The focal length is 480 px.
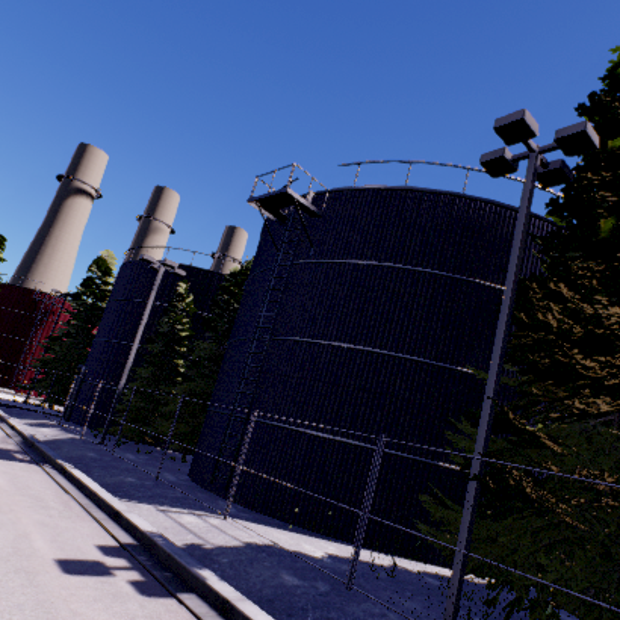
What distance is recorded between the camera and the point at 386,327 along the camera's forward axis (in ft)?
53.0

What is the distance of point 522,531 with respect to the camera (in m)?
9.00

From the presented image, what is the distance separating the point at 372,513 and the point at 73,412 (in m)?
27.5

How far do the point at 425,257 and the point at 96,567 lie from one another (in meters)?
13.0

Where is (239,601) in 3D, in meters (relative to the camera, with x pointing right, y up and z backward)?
(-1.01, -4.28, -6.87)

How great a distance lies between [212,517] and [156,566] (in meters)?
5.14

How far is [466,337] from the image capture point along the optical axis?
1563 cm

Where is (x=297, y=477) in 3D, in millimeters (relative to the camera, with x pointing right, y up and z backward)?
(-379, -5493, -15497)

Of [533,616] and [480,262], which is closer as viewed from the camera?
[533,616]

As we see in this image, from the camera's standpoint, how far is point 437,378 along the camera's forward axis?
50.3 ft

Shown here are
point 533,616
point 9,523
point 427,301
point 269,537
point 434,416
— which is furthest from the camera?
point 427,301

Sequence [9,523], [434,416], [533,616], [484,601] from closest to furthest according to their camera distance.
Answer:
[533,616] < [9,523] < [484,601] < [434,416]

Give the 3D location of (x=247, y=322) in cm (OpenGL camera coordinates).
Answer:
(-255, -61, -2048)

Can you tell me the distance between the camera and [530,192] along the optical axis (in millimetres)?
10303

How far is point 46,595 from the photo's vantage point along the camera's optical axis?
6378 mm

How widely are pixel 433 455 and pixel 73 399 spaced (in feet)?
93.1

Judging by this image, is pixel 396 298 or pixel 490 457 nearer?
pixel 490 457

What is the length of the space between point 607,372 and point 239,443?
485 inches

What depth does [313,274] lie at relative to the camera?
18252mm

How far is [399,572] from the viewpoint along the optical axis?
11.9 metres

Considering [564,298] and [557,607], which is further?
[564,298]

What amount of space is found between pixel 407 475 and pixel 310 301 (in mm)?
7019

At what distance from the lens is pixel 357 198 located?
18.5 meters
